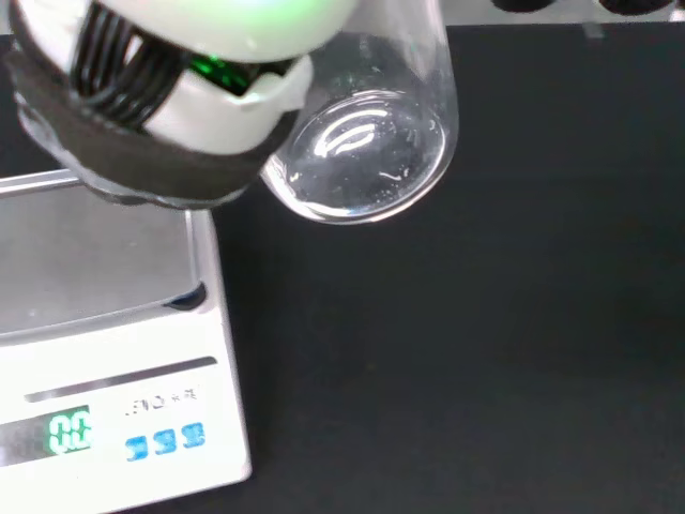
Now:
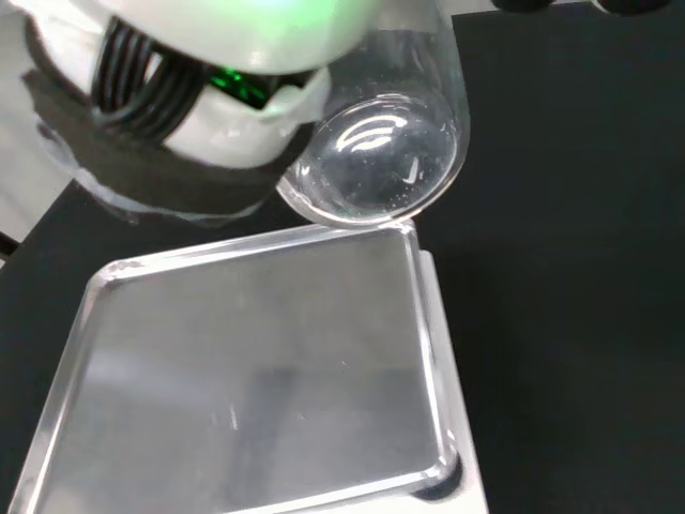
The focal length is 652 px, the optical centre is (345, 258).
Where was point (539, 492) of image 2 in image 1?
[266, 327]
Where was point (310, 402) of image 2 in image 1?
[109, 266]
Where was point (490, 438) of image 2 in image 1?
[239, 302]
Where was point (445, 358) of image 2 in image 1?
[204, 240]
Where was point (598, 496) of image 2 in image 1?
[302, 326]
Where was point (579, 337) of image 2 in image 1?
[302, 242]
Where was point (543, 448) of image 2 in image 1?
[272, 304]
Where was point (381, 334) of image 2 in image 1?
[161, 226]
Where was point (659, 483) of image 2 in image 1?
[338, 317]
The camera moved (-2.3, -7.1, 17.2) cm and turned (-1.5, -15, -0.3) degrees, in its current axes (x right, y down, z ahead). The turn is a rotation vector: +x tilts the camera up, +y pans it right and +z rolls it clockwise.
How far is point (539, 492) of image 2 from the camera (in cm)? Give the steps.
Match in image 1: (266, 327)
Lens distortion: small
Without the rotation = (266, 327) rotated by (1.5, 15, 0.3) degrees = (437, 310)
Disparity in y = 310 - 492 = -182 px
Pixels from centre = 310 - 258 = 52 px
Depth = (focal length * move down - pixels from centre * move ahead) / disparity = (652 * (-7.1) - 52 * 17.2) / (-182) = (-4629.2 - 894.4) / (-182) = -5523.6 / (-182) = 30.3 cm
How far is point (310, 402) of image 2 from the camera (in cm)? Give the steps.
Match in image 1: (109, 266)
Lens distortion: small
Without the rotation = (109, 266) rotated by (1.5, 15, 0.3) degrees = (289, 248)
Disparity in y = 248 - 402 = -154 px
Pixels from centre = 248 - 258 = -10 px
Depth = (focal length * move down - pixels from centre * move ahead) / disparity = (652 * (-7.1) - (-10) * 17.2) / (-154) = (-4629.2 - (-172)) / (-154) = -4457.2 / (-154) = 28.9 cm
